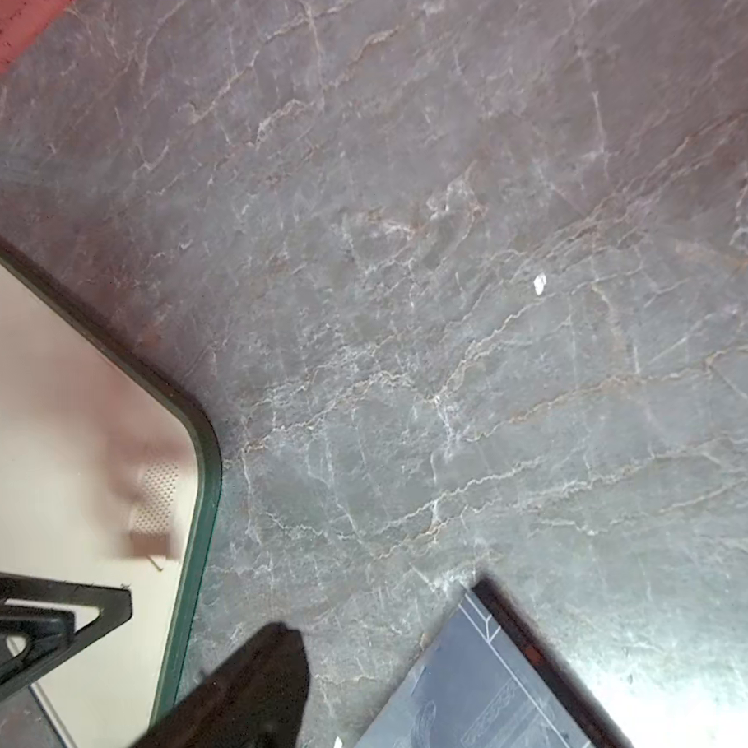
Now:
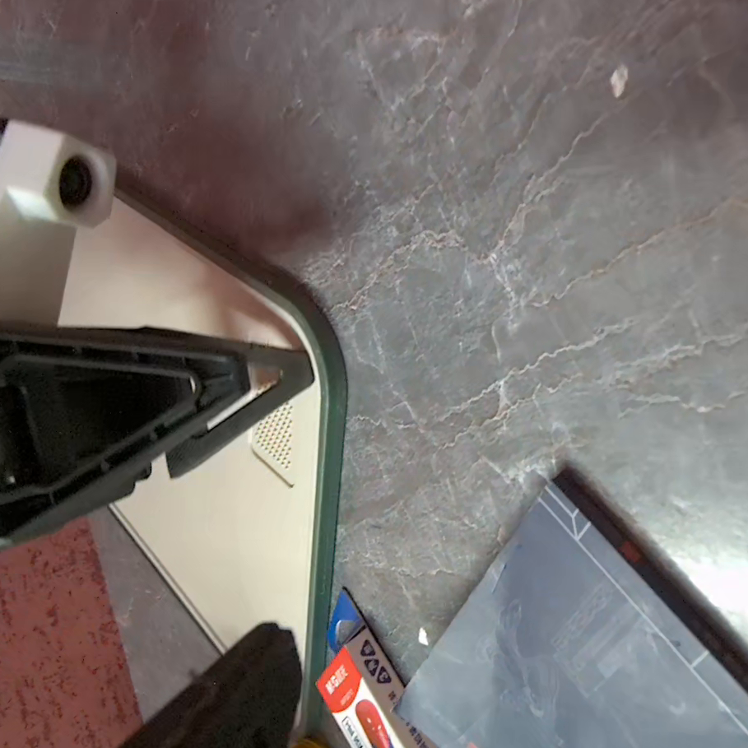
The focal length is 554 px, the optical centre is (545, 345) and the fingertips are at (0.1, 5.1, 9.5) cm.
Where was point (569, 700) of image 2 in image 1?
out of view
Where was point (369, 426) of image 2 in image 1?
[310, 535]
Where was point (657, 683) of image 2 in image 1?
out of view
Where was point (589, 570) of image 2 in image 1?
[497, 670]
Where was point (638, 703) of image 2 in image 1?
out of view
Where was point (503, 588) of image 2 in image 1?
[421, 690]
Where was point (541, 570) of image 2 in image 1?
[456, 672]
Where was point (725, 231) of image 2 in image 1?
[609, 399]
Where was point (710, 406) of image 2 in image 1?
[597, 531]
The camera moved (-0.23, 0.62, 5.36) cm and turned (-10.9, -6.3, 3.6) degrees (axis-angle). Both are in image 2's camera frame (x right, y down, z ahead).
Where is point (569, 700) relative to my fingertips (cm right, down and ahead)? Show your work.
Match in image 1: out of view, so can't triangulate
Estimated depth: about 20.5 cm
Right of the camera: about 0.9 cm
Down from the camera: about 12.3 cm
From the fingertips = (right, down, depth) - fingertips = (0.9, 12.3, 20.5) - (0.1, 5.1, 9.5) = (0.8, 7.2, 11.0) cm
Between the fingers? no
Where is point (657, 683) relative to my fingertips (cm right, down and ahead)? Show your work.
Match in image 1: out of view, so can't triangulate
Estimated depth: about 18.4 cm
Right of the camera: about 3.8 cm
Down from the camera: about 10.5 cm
From the fingertips = (right, down, depth) - fingertips = (3.8, 10.5, 18.4) - (0.1, 5.1, 9.5) = (3.7, 5.4, 8.9) cm
Between the fingers? no
